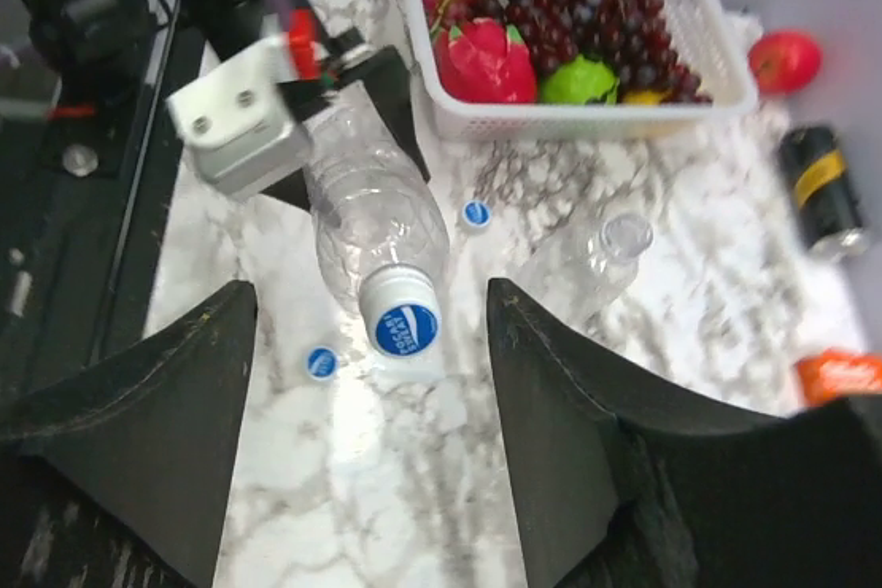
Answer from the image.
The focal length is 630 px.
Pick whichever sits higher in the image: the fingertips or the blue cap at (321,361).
The fingertips
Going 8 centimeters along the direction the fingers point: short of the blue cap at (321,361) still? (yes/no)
Yes
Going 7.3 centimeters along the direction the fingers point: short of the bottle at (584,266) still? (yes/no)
Yes
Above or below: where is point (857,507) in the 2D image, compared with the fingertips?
Below
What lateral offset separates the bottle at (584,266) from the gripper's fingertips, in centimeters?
13.7 centimeters to the right
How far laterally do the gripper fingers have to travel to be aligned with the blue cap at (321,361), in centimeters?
5.3 centimeters to the left
